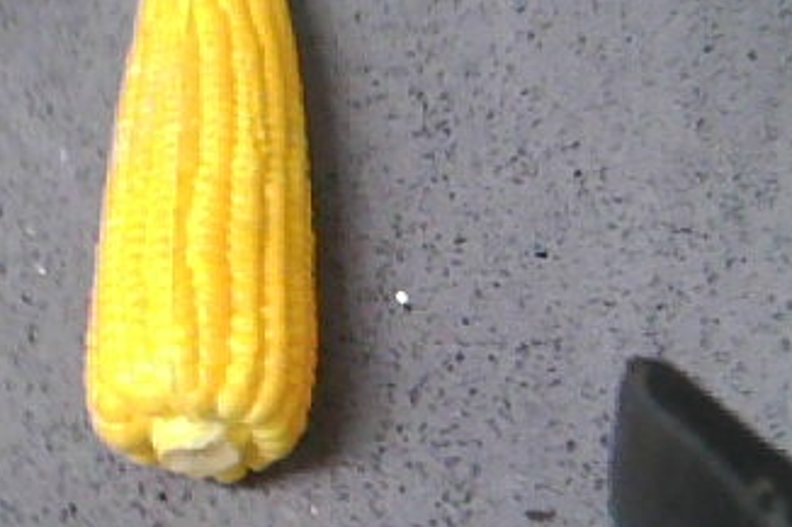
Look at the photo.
I need to move sideways to line up with the corn, and the move is 0.6 inches to the left.
Measured along the approach axis, the fingertips are short of the corn by 5.2 inches.
